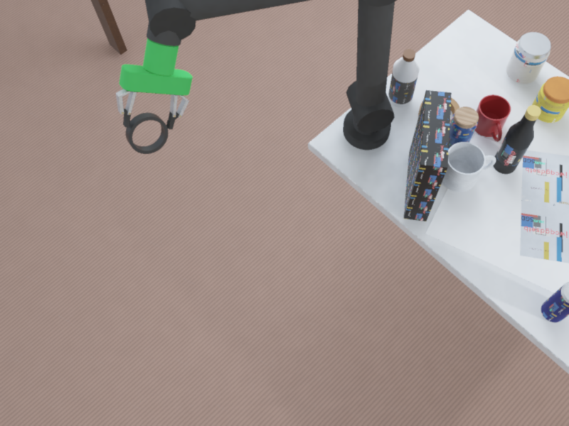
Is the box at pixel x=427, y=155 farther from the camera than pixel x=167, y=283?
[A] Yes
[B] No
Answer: B
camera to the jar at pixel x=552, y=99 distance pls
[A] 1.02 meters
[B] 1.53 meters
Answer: B
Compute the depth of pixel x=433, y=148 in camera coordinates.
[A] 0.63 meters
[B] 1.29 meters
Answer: B
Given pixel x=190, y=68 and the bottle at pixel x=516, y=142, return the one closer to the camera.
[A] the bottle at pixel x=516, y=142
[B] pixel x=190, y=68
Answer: A
